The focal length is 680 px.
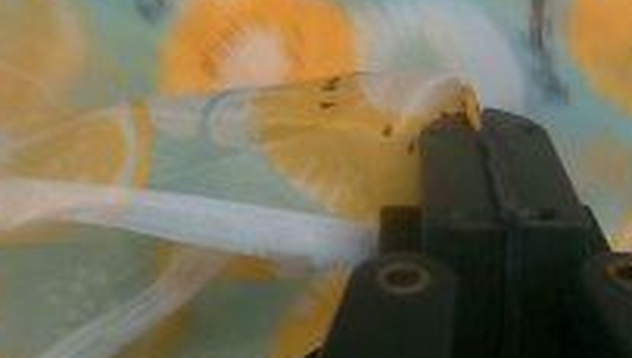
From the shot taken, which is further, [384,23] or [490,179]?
[384,23]

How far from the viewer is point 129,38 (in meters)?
0.16

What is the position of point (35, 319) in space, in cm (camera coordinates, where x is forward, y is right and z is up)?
(12.8, -4.8, -2.4)

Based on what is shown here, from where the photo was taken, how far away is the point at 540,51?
0.466ft

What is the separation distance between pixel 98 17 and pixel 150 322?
0.256ft

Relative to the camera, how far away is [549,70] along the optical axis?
0.461 ft

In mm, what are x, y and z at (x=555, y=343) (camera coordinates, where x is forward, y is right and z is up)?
(78, 28, -20)

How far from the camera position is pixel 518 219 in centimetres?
8.0

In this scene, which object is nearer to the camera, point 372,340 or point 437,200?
point 372,340

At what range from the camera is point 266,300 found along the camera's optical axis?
0.12 meters

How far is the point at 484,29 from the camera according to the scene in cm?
14.7

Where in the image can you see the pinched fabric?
(381, 122)

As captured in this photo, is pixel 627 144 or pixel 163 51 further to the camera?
pixel 163 51

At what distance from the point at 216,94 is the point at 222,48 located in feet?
0.06

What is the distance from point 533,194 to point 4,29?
5.25 inches

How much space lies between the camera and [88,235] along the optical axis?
0.13m

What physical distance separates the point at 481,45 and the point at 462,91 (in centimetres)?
1.6

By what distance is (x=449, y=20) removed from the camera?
149 mm
